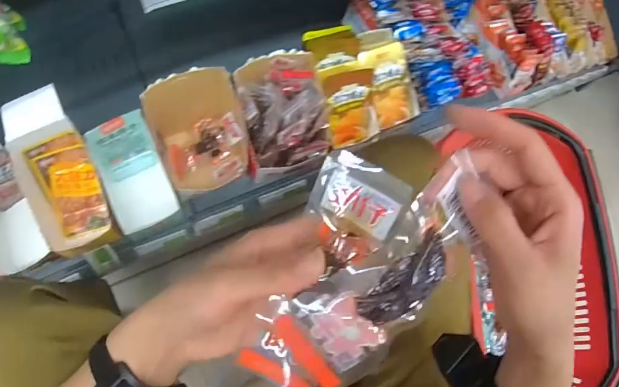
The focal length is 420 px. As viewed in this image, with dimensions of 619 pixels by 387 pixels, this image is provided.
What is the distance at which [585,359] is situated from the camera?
1.745 feet

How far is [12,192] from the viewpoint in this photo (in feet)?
1.703

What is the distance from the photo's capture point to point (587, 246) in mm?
560

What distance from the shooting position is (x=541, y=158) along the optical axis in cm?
19.0

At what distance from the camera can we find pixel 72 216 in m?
0.550

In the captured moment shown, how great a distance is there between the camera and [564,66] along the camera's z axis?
2.588ft

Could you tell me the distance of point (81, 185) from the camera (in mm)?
534

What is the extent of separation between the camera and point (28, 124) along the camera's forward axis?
43.1 centimetres
